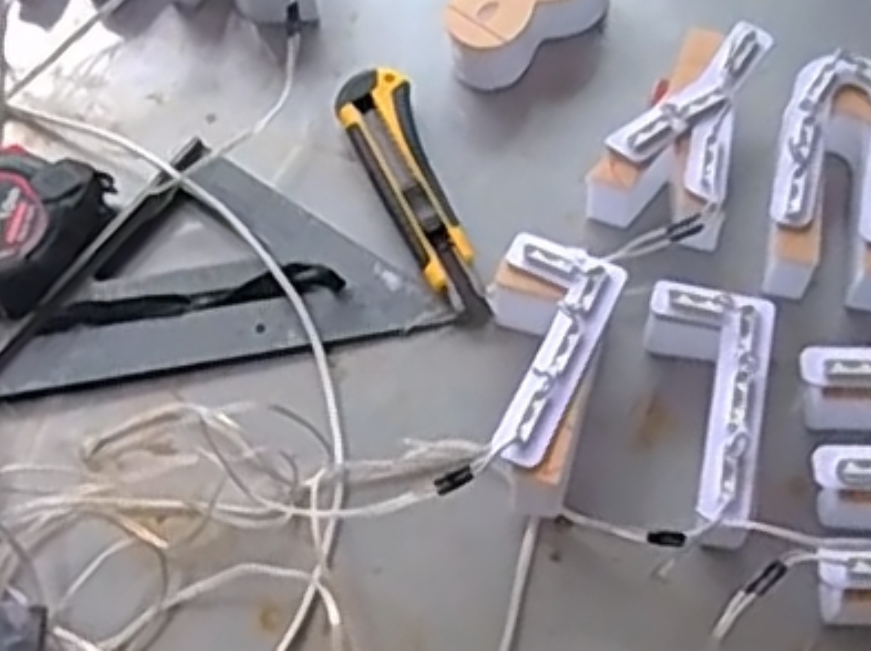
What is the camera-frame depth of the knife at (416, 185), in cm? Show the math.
Edge pixels: (367, 69), (463, 322)
Real size parallel to the image plane ≈ 14.3 cm
Size in pixels = sqrt((463 - 367)^2 + (322 - 69)^2) = 271 px
Focal length ≈ 1280 px
Depth = focal length * real size / size in pixels = 1280 * 14.3 / 271 = 67.5 cm
